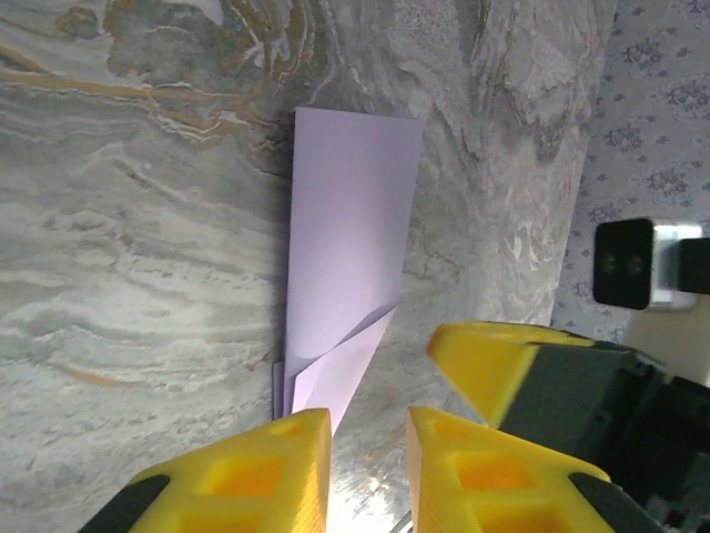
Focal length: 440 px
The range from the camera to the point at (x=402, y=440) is 29.9 centimetres.
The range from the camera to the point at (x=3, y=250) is 9.8 centimetres.
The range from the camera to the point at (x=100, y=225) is 11.4 centimetres.
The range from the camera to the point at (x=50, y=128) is 10.0 centimetres.
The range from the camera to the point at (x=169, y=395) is 14.2 centimetres.
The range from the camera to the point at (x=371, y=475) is 27.2 centimetres.
